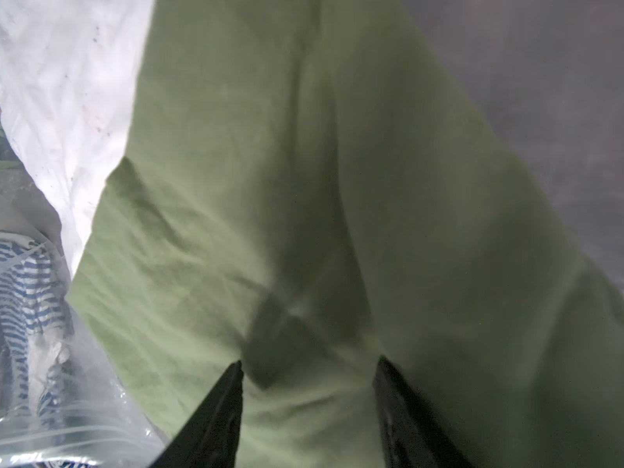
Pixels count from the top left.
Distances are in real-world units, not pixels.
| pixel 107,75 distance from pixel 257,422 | 164 millimetres |
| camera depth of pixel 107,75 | 118 millimetres |
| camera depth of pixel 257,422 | 114 millimetres |
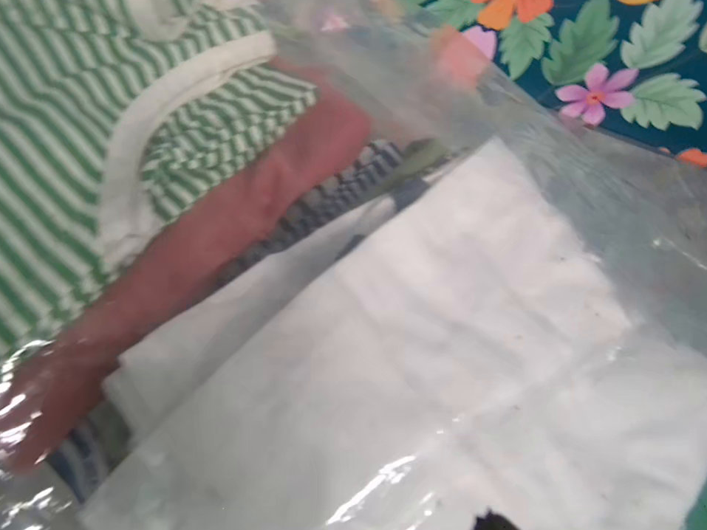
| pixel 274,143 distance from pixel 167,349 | 112 millimetres |
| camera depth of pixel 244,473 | 173 millimetres |
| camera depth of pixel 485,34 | 441 millimetres |
